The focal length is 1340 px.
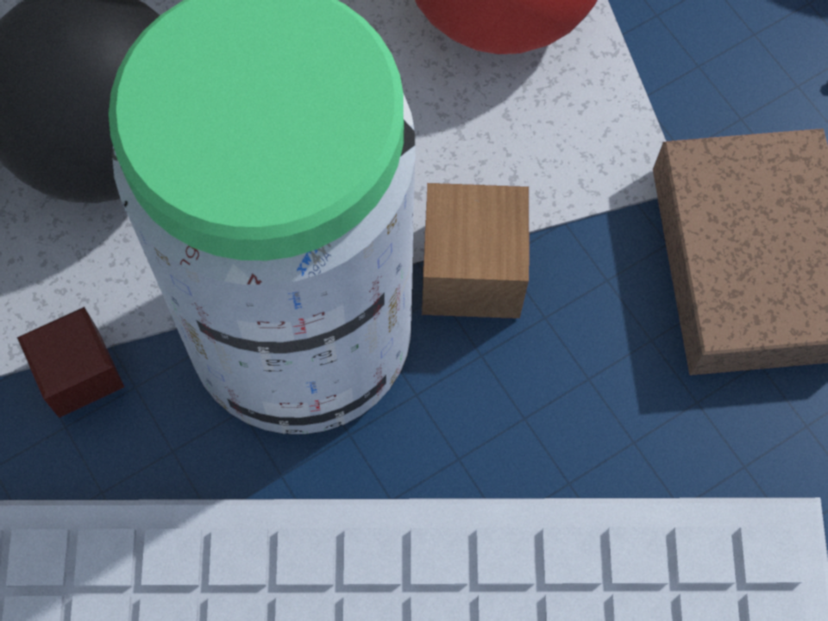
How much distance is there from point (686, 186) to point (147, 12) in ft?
0.57

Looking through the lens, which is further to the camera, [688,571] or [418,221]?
[418,221]

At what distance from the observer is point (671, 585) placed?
0.38 m

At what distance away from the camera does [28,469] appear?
0.41 m

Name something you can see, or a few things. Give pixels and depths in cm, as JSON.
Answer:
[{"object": "cube", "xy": [475, 250], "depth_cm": 39.8}]

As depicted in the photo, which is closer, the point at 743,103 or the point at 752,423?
the point at 752,423

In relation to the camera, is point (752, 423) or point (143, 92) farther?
point (752, 423)

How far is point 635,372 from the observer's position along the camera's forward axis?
0.42 meters

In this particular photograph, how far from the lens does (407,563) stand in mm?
383

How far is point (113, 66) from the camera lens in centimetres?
38.3

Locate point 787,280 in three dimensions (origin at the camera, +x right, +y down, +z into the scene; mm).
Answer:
(114, -9, 407)

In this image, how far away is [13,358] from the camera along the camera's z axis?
41.7cm

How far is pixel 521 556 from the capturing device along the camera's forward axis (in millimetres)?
381

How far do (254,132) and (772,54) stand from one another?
0.24 metres

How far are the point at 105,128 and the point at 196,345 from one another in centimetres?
7.5

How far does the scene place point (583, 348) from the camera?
42.2 cm

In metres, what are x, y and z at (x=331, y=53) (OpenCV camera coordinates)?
(-0.018, -0.056, 0.291)

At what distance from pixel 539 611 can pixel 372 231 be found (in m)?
0.14
